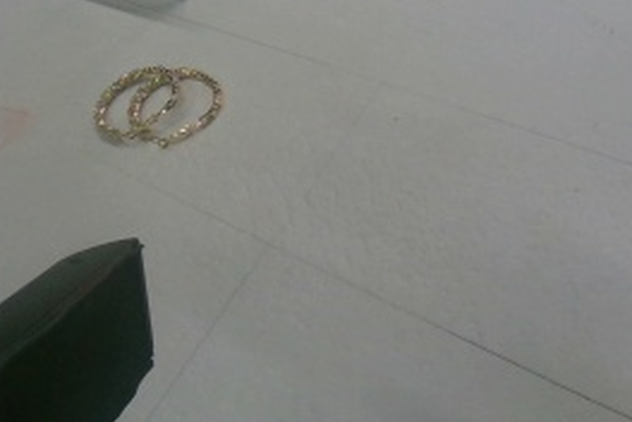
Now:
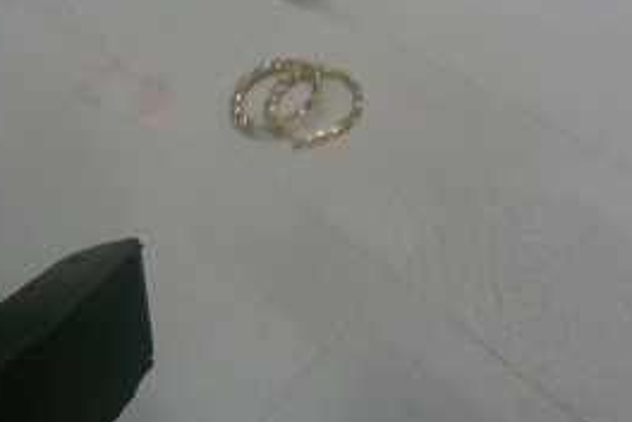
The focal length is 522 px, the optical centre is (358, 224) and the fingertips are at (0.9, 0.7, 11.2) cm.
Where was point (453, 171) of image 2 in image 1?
[312, 141]
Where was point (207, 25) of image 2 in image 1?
[62, 50]
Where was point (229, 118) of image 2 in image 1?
[94, 131]
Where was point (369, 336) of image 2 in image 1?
[253, 301]
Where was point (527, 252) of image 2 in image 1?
[387, 199]
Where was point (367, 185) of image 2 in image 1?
[234, 168]
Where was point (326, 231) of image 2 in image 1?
[201, 216]
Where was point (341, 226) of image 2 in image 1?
[214, 209]
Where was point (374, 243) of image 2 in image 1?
[247, 218]
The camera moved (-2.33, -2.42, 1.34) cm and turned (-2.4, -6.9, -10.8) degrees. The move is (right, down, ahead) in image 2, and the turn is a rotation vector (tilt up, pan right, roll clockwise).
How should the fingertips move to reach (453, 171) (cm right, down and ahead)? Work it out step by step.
Same point in image 1: (312, 141)
Lens distortion: small
Without the rotation = (312, 141) rotated by (2.4, 6.9, 10.8) degrees = (393, 117)
Shift in x = 393 - 453 = -60 px
Pixels from centre = 393 - 358 = 35 px
Depth = (focal length * move right - pixels from centre * move ahead) / shift = (522 * (-2.33) - 35 * 1.34) / (-60) = (-1216.26 - 46.9) / (-60) = -1263.16 / (-60) = 21.1 cm
Right of the camera = (x - centre x) * depth / focal length = (453 - 358) * 21.1 / 522 = 3.8 cm
Down from the camera = (y - centre y) * depth / focal length = (171 - 224) * 21.1 / 522 = -2.1 cm
From the fingertips = (right, down, depth) - fingertips = (3.8, -2.1, 21.1) - (0.9, 0.7, 11.2) = (2.9, -2.8, 9.9) cm
Between the fingers? no
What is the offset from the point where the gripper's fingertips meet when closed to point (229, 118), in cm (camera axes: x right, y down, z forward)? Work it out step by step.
Same point in image 1: (94, 131)
Lens distortion: small
Without the rotation = (94, 131) rotated by (2.4, 6.9, 10.8) degrees = (189, 73)
Shift in y = 73 - 118 = -45 px
Pixels from centre = 73 - 224 = -151 px
Depth = (focal length * move down - pixels from centre * move ahead) / shift = (522 * (-2.42) - (-151) * 1.34) / (-45) = (-1263.24 - (-202.34)) / (-45) = -1060.9 / (-45) = 23.6 cm
Right of the camera = (x - centre x) * depth / focal length = (229 - 358) * 23.6 / 522 = -5.8 cm
Down from the camera = (y - centre y) * depth / focal length = (118 - 224) * 23.6 / 522 = -4.8 cm
From the fingertips = (right, down, depth) - fingertips = (-5.8, -4.8, 23.6) - (0.9, 0.7, 11.2) = (-6.7, -5.5, 12.4) cm
Between the fingers? no
